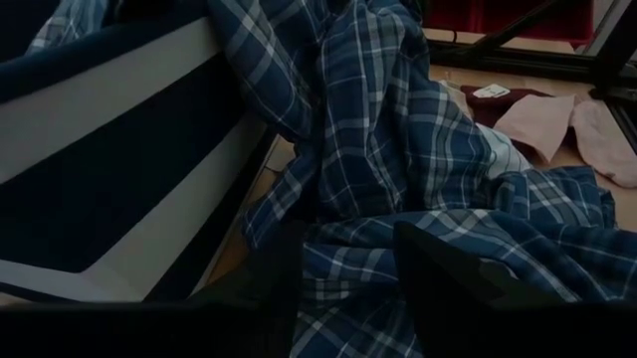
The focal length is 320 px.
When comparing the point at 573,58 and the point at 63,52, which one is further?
the point at 573,58

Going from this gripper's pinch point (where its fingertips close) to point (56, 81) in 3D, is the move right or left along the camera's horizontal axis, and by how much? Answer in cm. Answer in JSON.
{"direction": "left", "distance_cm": 9.9}

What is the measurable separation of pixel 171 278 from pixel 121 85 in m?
0.156

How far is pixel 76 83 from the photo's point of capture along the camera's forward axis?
4.43 inches

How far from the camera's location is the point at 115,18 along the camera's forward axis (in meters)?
0.120

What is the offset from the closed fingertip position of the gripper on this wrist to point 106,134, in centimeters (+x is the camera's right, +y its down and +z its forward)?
(-10.0, -3.9, 2.4)

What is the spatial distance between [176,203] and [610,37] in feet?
2.301

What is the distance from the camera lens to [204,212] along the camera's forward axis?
9.87 inches

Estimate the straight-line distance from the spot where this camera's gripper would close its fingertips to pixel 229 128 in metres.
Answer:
0.157

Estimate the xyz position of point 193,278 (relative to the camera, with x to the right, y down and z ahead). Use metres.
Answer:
(-0.110, 0.083, 0.277)

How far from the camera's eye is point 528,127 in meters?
0.422

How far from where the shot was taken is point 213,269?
12.58 inches

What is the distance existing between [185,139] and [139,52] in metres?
0.063

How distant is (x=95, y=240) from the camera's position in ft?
0.496

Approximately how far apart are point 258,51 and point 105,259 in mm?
135

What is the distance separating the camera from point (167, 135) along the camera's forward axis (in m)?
0.169

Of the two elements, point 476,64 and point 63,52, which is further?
point 476,64

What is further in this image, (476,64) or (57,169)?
(476,64)

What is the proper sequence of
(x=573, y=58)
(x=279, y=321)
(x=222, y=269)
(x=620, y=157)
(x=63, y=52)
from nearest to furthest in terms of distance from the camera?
(x=279, y=321)
(x=63, y=52)
(x=222, y=269)
(x=620, y=157)
(x=573, y=58)

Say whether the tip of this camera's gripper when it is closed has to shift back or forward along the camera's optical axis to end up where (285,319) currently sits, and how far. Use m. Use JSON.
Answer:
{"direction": "back", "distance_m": 0.032}

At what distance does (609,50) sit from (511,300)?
70.2 centimetres

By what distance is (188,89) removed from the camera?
0.169m

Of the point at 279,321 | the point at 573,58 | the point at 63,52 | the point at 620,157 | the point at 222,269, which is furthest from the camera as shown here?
the point at 573,58

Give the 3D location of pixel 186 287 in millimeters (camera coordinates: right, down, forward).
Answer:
(-113, 88, 269)

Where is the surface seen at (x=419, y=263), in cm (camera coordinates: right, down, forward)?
(2.6, 2.1, 8.4)

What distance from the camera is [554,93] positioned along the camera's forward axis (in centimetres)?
54.9

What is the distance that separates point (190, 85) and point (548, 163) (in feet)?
1.483
